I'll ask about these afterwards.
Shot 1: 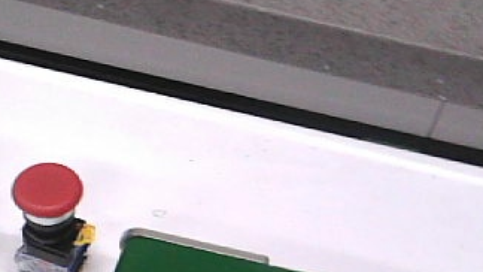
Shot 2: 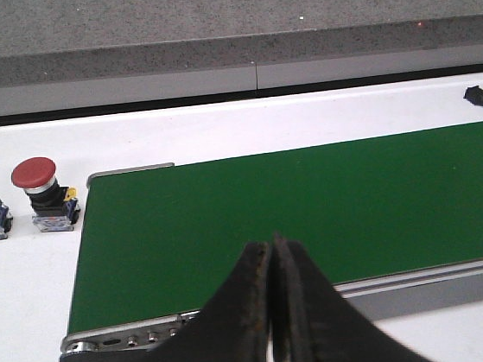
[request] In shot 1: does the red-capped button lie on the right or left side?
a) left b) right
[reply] a
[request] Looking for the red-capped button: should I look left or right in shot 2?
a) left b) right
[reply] a
